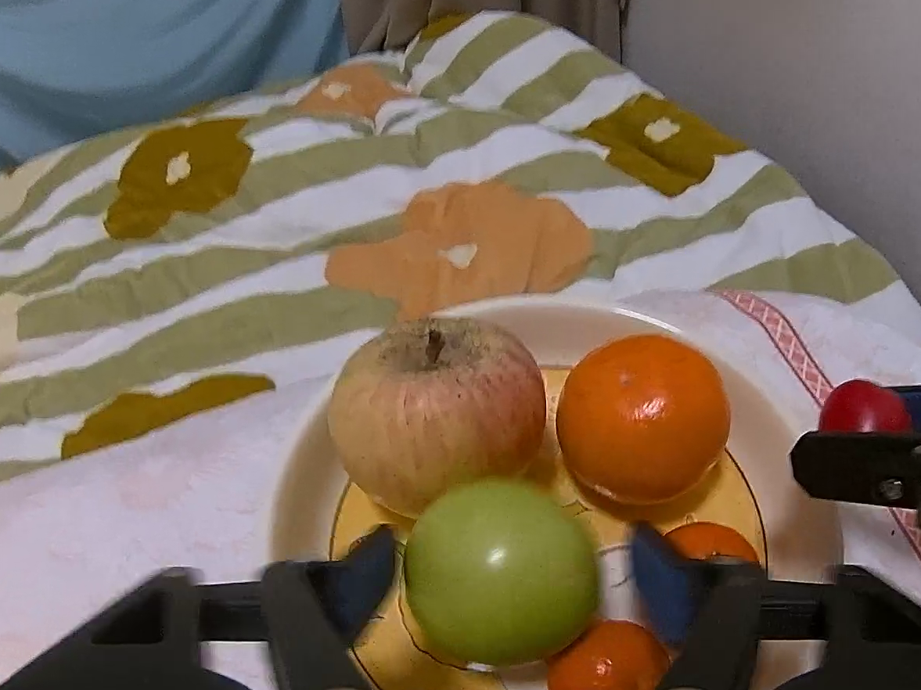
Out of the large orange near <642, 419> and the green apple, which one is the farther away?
the large orange

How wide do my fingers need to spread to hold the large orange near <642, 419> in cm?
roughly 6.2 centimetres

